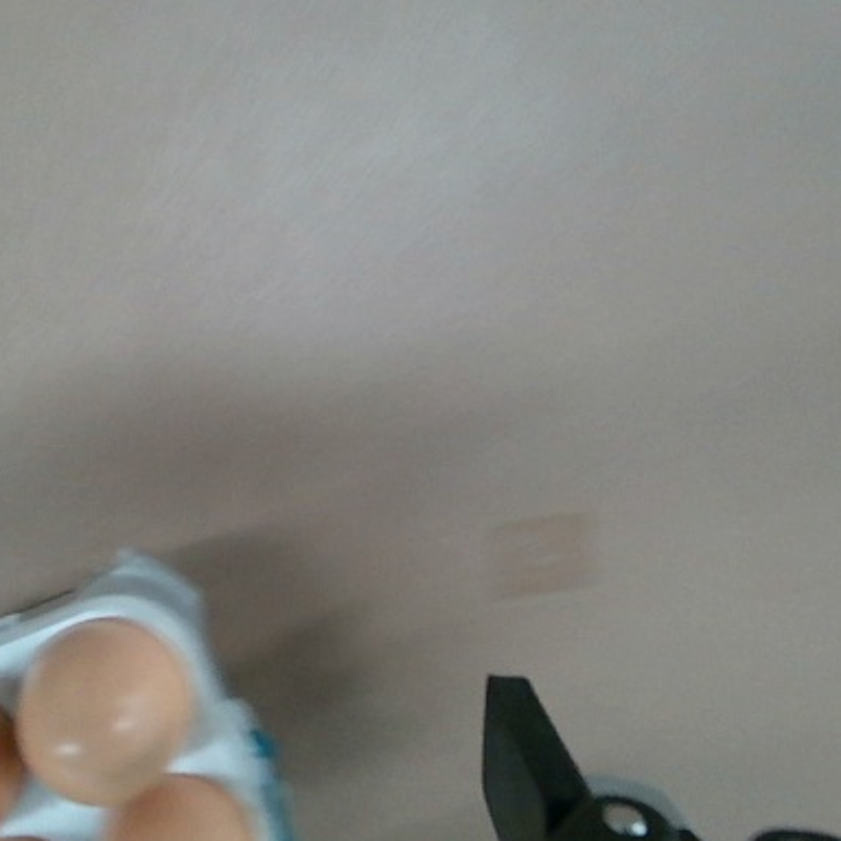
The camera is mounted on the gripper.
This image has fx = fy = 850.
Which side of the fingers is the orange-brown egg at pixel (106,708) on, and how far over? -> left 3.3 centimetres
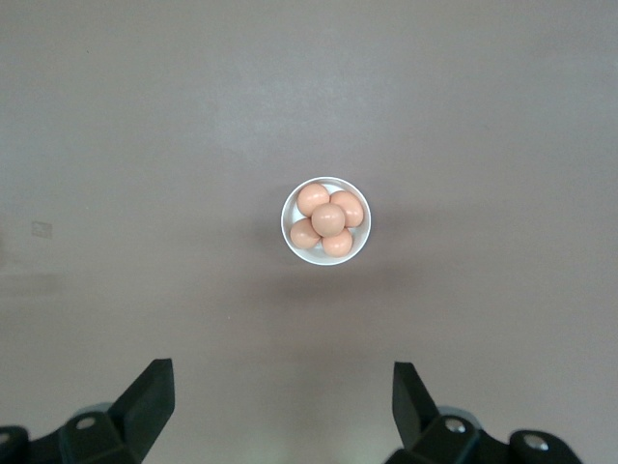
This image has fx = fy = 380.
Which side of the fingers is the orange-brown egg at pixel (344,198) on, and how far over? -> right 5.8 centimetres
